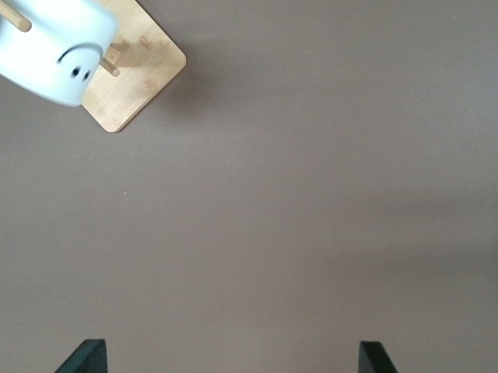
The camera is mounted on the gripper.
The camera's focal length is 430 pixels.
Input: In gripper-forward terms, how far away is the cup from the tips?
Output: About 179 millimetres.
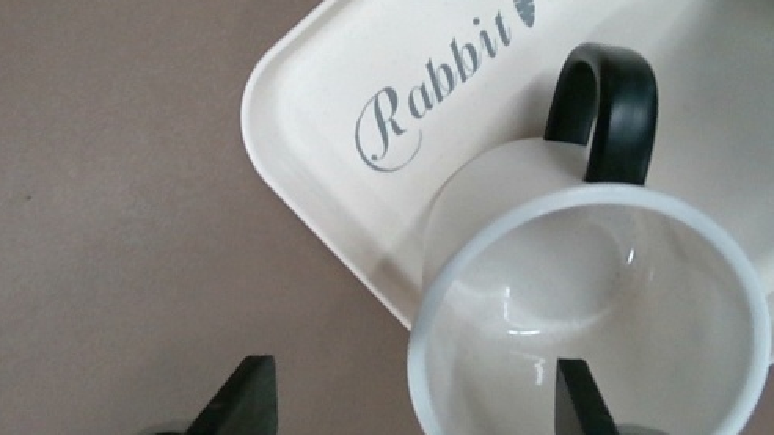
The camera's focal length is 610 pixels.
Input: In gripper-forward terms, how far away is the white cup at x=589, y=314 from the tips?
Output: About 84 millimetres.
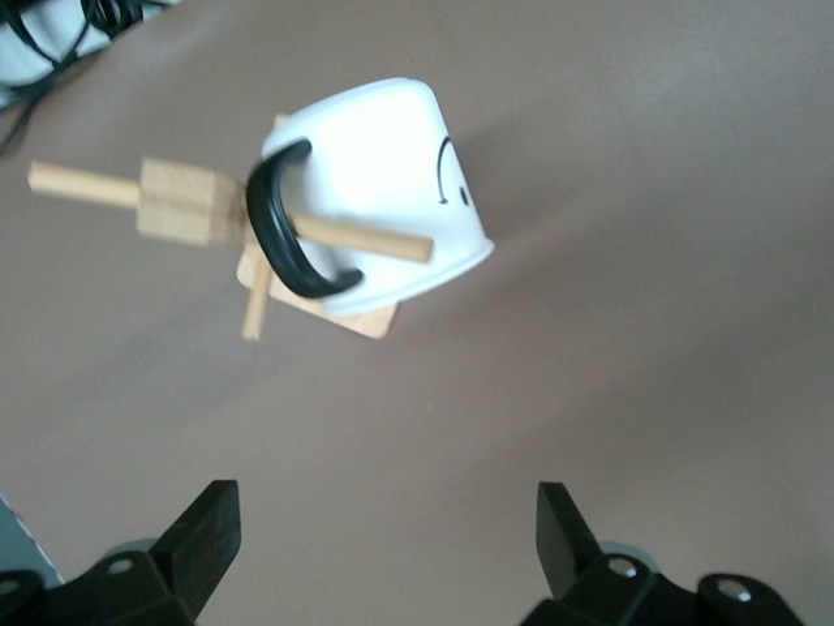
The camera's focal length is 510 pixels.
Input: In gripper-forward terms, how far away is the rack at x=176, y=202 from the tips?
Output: About 17 millimetres.
